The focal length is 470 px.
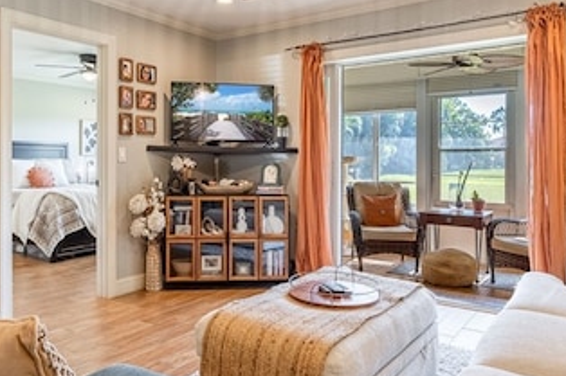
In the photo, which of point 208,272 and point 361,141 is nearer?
point 208,272

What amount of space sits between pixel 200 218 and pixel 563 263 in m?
2.77

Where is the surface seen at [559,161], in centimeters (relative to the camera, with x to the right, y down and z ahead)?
(185, -20, 345)

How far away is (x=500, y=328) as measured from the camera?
2.01 metres

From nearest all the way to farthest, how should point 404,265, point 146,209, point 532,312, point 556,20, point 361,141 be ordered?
1. point 532,312
2. point 556,20
3. point 146,209
4. point 404,265
5. point 361,141

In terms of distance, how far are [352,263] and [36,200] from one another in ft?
11.9

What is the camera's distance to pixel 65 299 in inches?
149

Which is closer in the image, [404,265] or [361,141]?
[404,265]

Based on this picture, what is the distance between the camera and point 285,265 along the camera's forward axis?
4480 millimetres

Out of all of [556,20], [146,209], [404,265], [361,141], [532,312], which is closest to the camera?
[532,312]

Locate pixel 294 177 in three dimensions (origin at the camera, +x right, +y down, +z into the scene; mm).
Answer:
(81, -119, 4672)

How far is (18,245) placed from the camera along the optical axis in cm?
563

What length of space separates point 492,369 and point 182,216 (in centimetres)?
308

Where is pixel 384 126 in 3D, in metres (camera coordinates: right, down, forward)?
(1.39, -0.89, 6.88)

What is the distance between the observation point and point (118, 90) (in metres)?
3.91

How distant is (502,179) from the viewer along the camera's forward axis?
20.3 feet

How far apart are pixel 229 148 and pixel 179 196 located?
2.20 feet

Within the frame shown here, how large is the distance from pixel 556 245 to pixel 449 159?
121 inches

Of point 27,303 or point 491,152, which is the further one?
point 491,152

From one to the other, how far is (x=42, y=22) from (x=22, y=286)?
7.67 feet

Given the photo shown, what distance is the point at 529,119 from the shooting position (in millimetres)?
3597

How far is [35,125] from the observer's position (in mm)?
6675

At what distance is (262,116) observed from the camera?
458 centimetres
